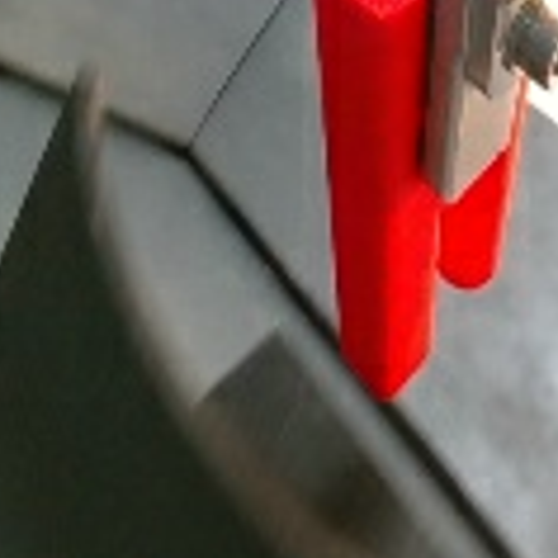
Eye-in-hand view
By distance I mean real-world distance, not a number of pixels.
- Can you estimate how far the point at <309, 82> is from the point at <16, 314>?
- Roughly 35.7 cm.
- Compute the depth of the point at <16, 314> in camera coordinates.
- Roughly 16.8 cm.
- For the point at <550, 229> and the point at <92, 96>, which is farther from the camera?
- The point at <550, 229>.
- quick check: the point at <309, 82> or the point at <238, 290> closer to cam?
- The point at <238, 290>.
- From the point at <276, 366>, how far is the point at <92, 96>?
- Roughly 10.2 cm.
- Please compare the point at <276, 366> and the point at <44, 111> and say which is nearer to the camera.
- The point at <276, 366>.
